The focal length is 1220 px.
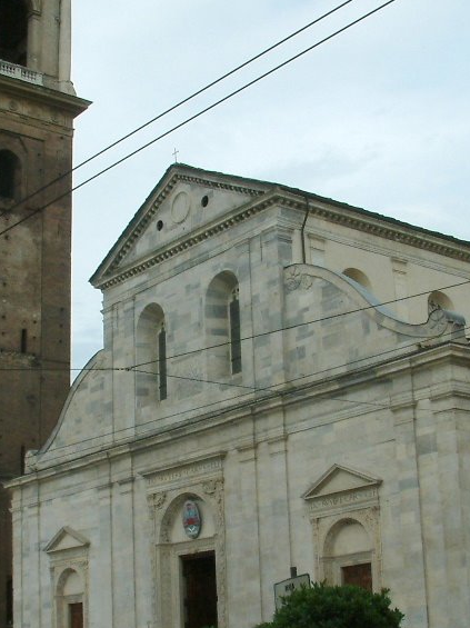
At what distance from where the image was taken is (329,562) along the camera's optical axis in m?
30.3

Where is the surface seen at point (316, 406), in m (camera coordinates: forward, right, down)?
(31.21, 2.08, 2.36)

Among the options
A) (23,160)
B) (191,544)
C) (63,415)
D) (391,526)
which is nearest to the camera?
(391,526)

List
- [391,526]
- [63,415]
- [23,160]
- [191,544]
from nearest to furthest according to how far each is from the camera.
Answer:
[391,526] → [191,544] → [63,415] → [23,160]

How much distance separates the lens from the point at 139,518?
1464 inches

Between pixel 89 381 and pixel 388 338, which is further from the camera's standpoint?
pixel 89 381

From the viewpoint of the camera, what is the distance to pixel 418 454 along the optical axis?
92.2 feet

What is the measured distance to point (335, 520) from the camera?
30169mm

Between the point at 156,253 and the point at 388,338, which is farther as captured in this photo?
the point at 156,253

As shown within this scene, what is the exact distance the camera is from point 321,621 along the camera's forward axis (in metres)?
12.1

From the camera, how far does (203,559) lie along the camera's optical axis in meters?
35.1

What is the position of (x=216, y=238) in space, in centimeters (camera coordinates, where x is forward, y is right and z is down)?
(3587, -55, -222)

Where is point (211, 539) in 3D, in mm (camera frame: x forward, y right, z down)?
(34238, -654, 6328)

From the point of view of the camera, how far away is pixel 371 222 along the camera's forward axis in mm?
34659

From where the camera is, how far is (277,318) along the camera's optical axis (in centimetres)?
3284

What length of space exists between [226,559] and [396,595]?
6.64 metres

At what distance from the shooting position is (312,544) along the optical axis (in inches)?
1208

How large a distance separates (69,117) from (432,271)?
2150 cm

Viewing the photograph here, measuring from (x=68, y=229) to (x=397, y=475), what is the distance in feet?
82.0

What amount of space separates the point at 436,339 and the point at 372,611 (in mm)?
16575

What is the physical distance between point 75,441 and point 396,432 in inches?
598

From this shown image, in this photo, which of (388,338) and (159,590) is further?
(159,590)

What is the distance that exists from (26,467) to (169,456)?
8.67m
